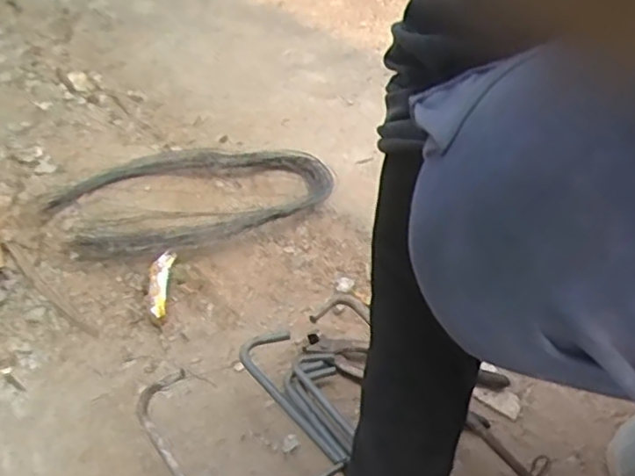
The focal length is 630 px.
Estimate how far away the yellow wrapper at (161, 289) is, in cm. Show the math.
Edges: (166, 251), (155, 319)
Real size ~ 8.2 cm
Size in pixels = sqrt((166 - 155)**2 + (319 - 251)**2) = 69 px
Depth = focal length * real size / size in pixels = 630 * 8.2 / 69 = 74.9 cm
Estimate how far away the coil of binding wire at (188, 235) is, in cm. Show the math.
Edges: (43, 212), (318, 159)
Real size ~ 41.6 cm
Size in pixels = sqrt((318 - 43)**2 + (212 - 159)**2) = 280 px
Depth = focal length * real size / size in pixels = 630 * 41.6 / 280 = 93.6 cm
